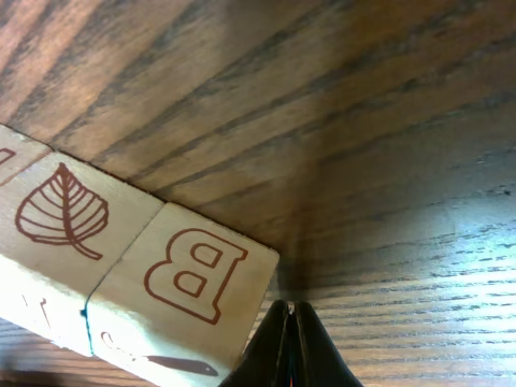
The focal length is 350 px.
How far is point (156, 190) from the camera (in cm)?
8.5
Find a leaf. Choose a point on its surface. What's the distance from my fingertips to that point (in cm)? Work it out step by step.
Where the fingertips would meet: at (288, 320), depth ≈ 9.5 cm
Leaf: at (61, 216), depth ≈ 7.8 cm
Forward = object depth - fingertip depth = 7.8 - 9.5 = -1.7 cm
Right of the fingertips ≈ -5.1 cm
Down from the fingertips ≈ -2.9 cm
Distance = sqrt(forward^2 + right^2 + down^2) = sqrt((-1.7)^2 + (-5.1)^2 + (-2.9)^2) = 6.1 cm
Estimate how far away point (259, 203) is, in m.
0.08
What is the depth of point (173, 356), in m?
0.07
